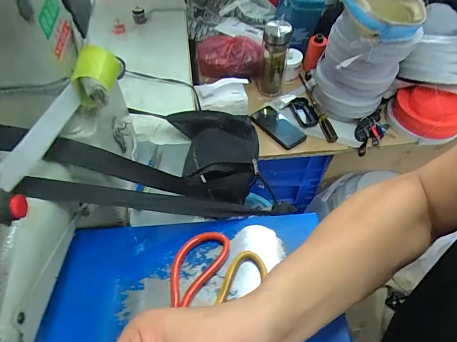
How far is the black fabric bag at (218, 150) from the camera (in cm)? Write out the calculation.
Opposite edges: (166, 119), (249, 119)
True span ≈ 12.7 cm
Apparent span = 249 − 166 = 83 px
Focal length ≈ 340 px
Depth = focal length × true span / apparent span = 340 × 12.7 / 83 = 52.0 cm
